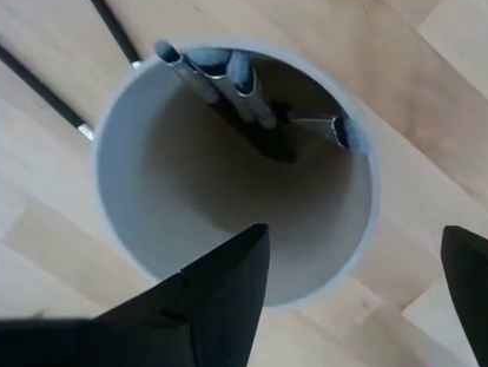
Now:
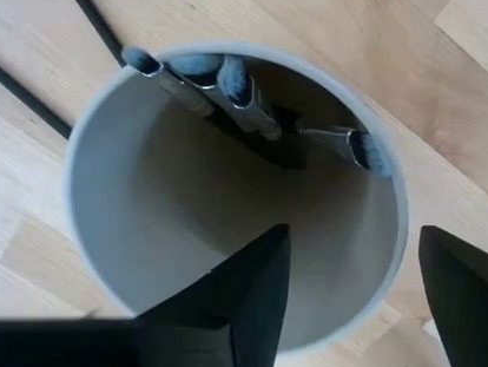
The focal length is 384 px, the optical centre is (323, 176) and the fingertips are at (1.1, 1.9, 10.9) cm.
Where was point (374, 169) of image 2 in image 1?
[352, 147]
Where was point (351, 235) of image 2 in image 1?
[335, 213]
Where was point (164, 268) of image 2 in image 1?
[171, 243]
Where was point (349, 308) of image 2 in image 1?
[318, 279]
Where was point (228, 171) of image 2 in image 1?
[226, 158]
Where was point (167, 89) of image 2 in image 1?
[184, 77]
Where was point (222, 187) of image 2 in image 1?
[220, 171]
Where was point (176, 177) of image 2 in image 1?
[181, 158]
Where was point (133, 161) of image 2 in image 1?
[148, 139]
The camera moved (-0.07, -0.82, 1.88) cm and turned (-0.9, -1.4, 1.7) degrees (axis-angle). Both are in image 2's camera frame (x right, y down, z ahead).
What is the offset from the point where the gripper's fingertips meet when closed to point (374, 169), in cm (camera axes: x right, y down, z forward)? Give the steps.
In image 1: (352, 147)
Lens distortion: small
With the camera's turn undone = (352, 147) rotated by (0.9, 1.4, -1.7) degrees = (361, 140)
Shift in y = 140 - 169 = -29 px
Pixels from centre = 140 - 176 = -36 px
Depth = (focal length × move down - pixels from centre × move ahead) / shift = (384 × (-0.82) - (-36) × 1.88) / (-29) = (-314.88 - (-67.68)) / (-29) = -247.2 / (-29) = 8.5 cm
Right of the camera = (x - centre x) × depth / focal length = (374 - 323) × 8.5 / 384 = 1.1 cm
Down from the camera = (y - centre y) × depth / focal length = (169 - 176) × 8.5 / 384 = -0.2 cm
From the fingertips = (right, down, depth) - fingertips = (1.1, -0.2, 8.5) - (1.1, 1.9, 10.9) = (0.0, -2.1, -2.4) cm
Is that point where the fingertips would close? no
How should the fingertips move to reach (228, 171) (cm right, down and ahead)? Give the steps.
In image 1: (226, 158)
Lens distortion: small
With the camera's turn undone = (226, 158) rotated by (0.9, 1.4, -1.7) degrees = (235, 155)
Shift in y = 155 - 171 = -16 px
Pixels from centre = 155 - 176 = -21 px
Depth = (focal length × move down - pixels from centre × move ahead) / shift = (384 × (-0.82) - (-21) × 1.88) / (-16) = (-314.88 - (-39.48)) / (-16) = -275.4 / (-16) = 17.2 cm
Right of the camera = (x - centre x) × depth / focal length = (228 - 323) × 17.2 / 384 = -4.3 cm
Down from the camera = (y - centre y) × depth / focal length = (171 - 176) × 17.2 / 384 = -0.2 cm
From the fingertips = (right, down, depth) - fingertips = (-4.3, -0.2, 17.2) - (1.1, 1.9, 10.9) = (-5.4, -2.1, 6.3) cm
Is that point where the fingertips would close? no
